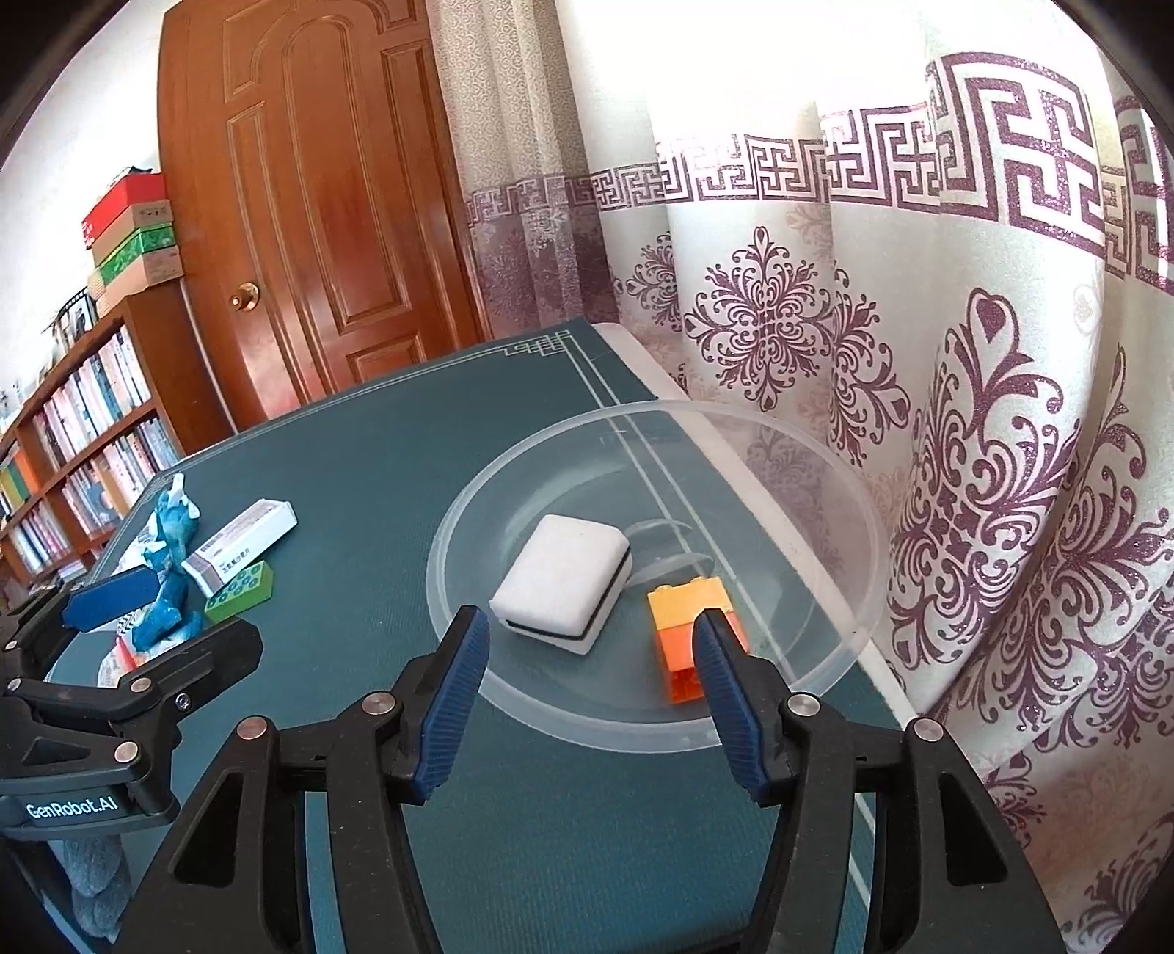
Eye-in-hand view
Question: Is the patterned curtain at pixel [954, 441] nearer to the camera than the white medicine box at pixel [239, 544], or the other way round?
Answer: the patterned curtain

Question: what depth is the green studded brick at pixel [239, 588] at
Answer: 24.8 centimeters

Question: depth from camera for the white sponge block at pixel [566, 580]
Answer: 19.7 centimeters

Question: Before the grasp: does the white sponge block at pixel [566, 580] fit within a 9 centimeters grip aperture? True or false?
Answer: true

